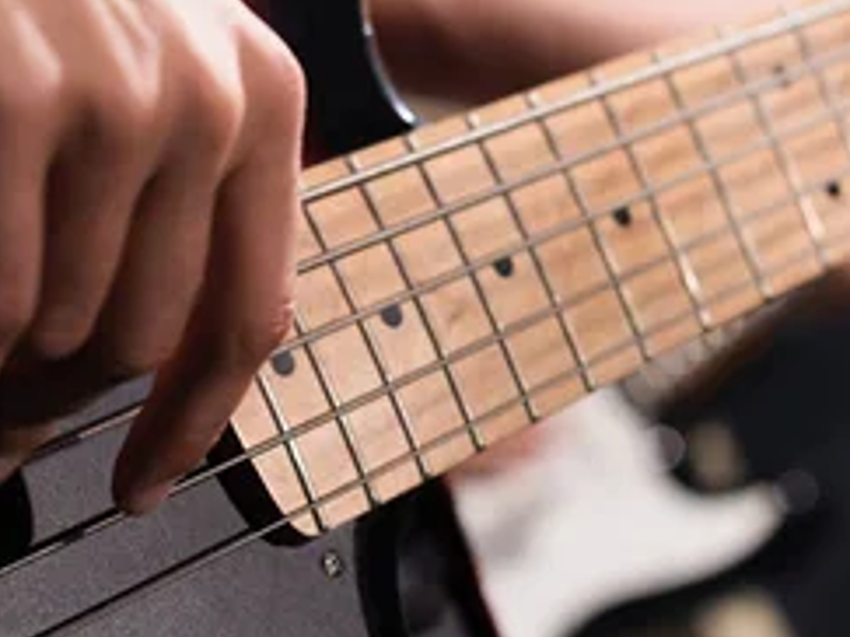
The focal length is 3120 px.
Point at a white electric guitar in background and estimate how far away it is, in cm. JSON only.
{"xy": [610, 512], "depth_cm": 211.8}
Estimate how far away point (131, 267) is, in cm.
108.8
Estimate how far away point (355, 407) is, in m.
1.258
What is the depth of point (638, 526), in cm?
211.8
